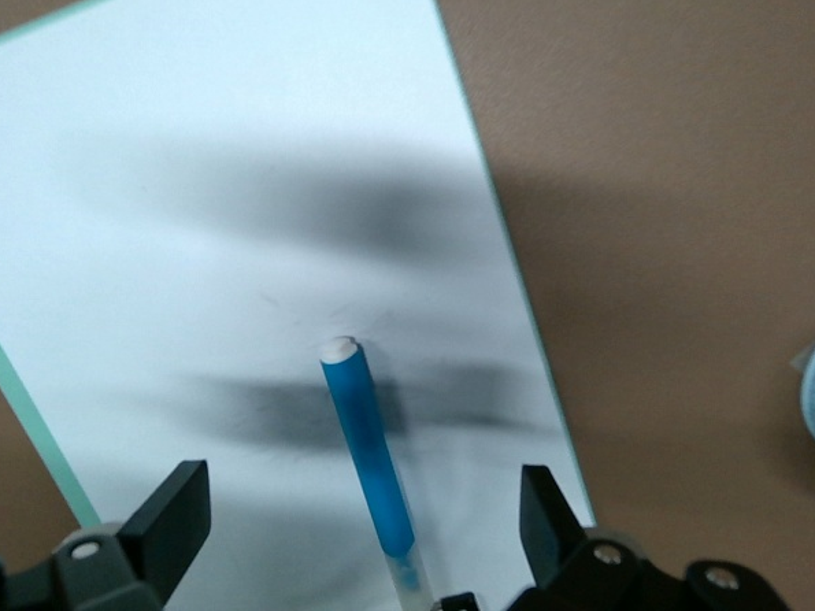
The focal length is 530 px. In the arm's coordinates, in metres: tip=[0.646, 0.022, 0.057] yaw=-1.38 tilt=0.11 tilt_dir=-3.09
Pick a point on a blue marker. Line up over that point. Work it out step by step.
Blue marker: pixel (344, 367)
Going straight down, the gripper lands at: (378, 403)
Gap right in the image ≈ -0.013 m
Gap up in the image ≈ 0.017 m
Image right, in the arm's axes = (cos(yaw), sin(yaw)) = (cos(-1.38), sin(-1.38)) = (0.190, -0.982)
Image up, in the arm's axes = (-sin(yaw), cos(yaw)) = (0.982, 0.190)
Move = gap right × image right + gap up × image up = -0.013 × (0.190, -0.982) + 0.017 × (0.982, 0.190) = (0.014, 0.016) m
New position = tip + move = (0.646, 0.022) + (0.014, 0.016) = (0.660, 0.038) m
Length of the move = √(0.014² + 0.016²) = 0.021 m
Lined up to begin with (within 0.02 m)? 0.021 ≥ 0.02, so no
